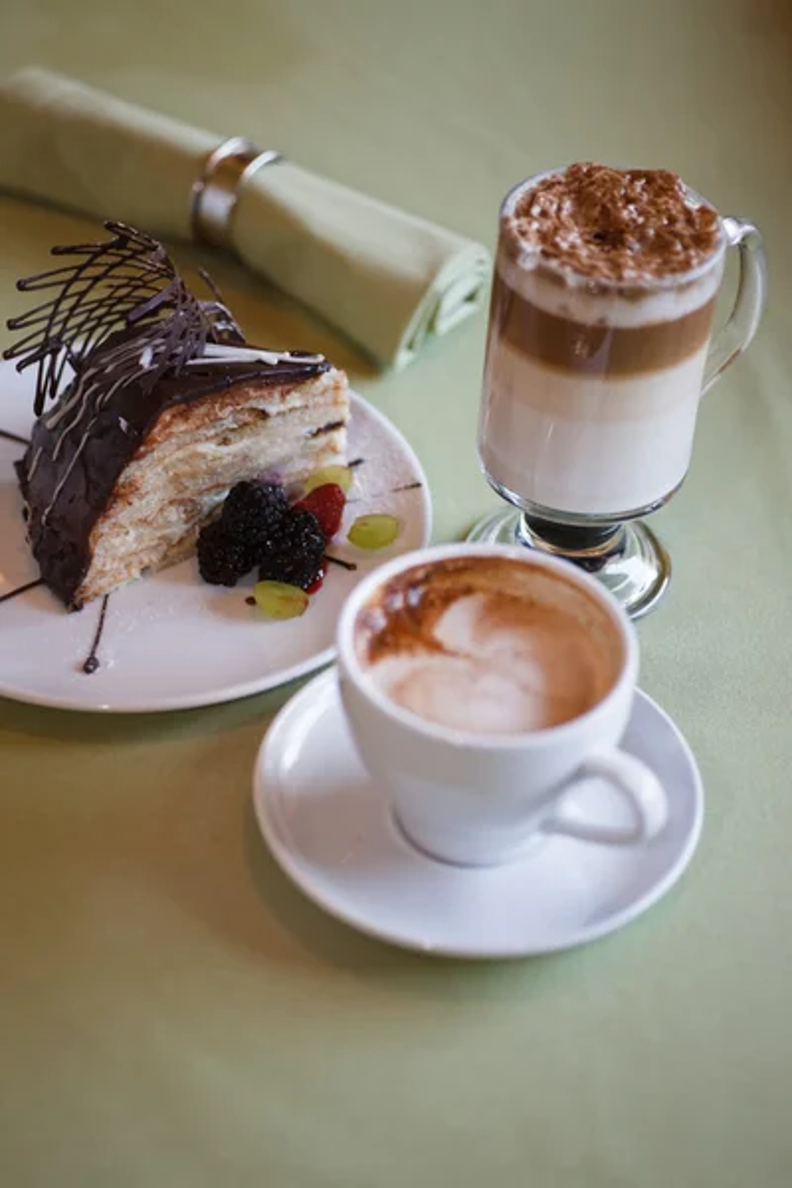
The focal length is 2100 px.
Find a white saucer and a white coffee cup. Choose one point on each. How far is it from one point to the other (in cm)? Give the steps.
White saucer: pixel (444, 895), depth ~ 65.5 cm
White coffee cup: pixel (495, 767), depth ~ 62.2 cm
Difference across the image ~ 4.5 cm
Depth difference = 65.5 - 62.2 = 3.3 cm
Total distance = sqrt(difference across the image**2 + depth difference**2) = sqrt(4.5**2 + 3.3**2) = 5.6 cm
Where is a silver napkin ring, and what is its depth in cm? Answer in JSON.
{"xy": [224, 189], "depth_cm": 93.3}
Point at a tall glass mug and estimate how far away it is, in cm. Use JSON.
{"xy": [602, 396], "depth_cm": 73.0}
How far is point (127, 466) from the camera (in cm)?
78.4
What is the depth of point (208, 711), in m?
0.736
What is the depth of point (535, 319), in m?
0.721
